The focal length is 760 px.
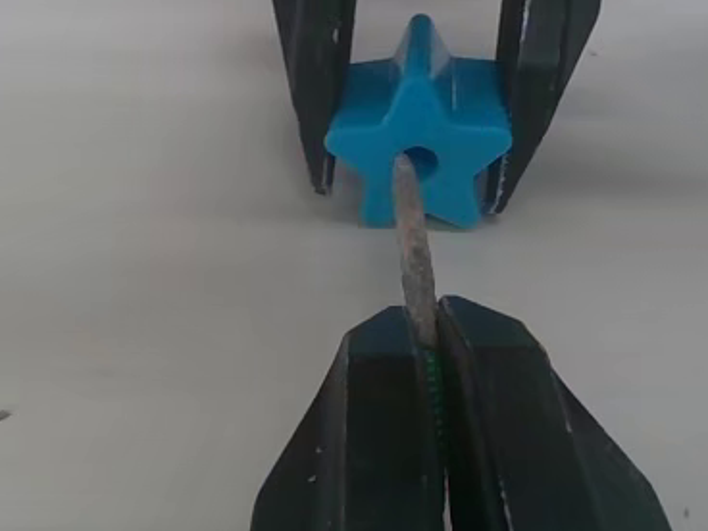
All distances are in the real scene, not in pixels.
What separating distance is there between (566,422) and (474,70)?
0.321 feet

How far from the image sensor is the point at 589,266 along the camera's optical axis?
0.463 ft

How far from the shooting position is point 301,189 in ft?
0.51

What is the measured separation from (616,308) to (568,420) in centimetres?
6.9

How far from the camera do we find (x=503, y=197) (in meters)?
0.15

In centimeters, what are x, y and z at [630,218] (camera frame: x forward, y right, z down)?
(15.2, 5.5, -1.0)

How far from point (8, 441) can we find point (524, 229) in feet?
0.32

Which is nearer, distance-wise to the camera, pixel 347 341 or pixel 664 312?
pixel 347 341

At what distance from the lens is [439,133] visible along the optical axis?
0.14m

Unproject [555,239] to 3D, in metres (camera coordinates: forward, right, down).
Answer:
(0.147, 0.039, -0.005)

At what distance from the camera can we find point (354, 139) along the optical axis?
0.456 feet

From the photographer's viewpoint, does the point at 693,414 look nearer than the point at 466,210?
Yes

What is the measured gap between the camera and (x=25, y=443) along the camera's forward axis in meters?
0.11

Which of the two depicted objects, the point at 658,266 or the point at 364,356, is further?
the point at 658,266

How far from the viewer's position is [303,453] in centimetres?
7.1

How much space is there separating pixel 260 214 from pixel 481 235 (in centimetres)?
4.4

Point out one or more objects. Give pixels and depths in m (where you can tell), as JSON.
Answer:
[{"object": "lace", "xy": [416, 251]}, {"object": "blue star-shaped block", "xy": [416, 145], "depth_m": 0.138}]

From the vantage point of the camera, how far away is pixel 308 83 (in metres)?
0.14
